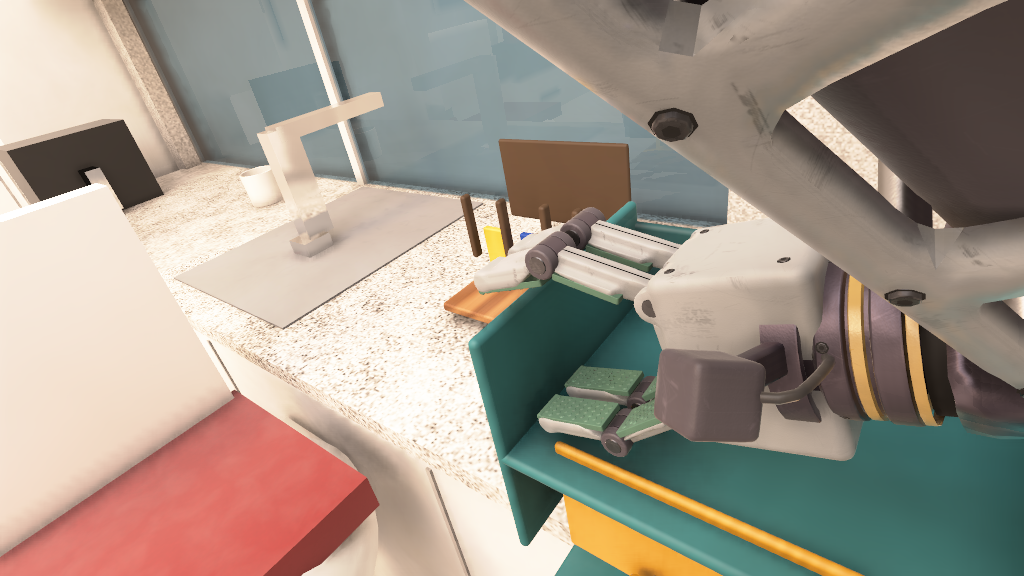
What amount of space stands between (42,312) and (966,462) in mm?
806

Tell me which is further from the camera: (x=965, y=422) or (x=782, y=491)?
(x=782, y=491)

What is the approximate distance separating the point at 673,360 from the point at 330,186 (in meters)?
1.48

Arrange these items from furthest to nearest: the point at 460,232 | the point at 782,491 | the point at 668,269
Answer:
the point at 460,232, the point at 782,491, the point at 668,269

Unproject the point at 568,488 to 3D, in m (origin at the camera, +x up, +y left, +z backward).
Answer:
(-0.110, -0.031, -0.282)

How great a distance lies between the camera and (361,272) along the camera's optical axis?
3.164 ft

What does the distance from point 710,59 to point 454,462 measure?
0.54 metres

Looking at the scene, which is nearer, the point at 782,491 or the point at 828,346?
the point at 828,346

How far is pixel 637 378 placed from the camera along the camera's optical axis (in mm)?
295

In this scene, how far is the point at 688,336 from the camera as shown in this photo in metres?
0.20

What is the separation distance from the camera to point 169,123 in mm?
1929

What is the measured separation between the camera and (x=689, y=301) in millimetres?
193

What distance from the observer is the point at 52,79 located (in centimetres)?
171.1

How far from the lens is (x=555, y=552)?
1.811 ft

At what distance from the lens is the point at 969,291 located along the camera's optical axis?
84 millimetres

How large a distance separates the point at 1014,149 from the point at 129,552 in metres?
0.75

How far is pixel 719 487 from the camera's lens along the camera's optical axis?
267mm

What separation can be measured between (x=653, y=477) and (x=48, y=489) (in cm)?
71.0

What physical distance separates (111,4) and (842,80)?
2.36m

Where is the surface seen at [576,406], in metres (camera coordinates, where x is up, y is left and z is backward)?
(-0.067, -0.037, -0.292)

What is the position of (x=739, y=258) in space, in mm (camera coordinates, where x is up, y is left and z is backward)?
(11, -83, -188)

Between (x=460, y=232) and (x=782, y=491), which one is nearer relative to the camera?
(x=782, y=491)

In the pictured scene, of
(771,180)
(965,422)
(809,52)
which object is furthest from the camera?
(965,422)
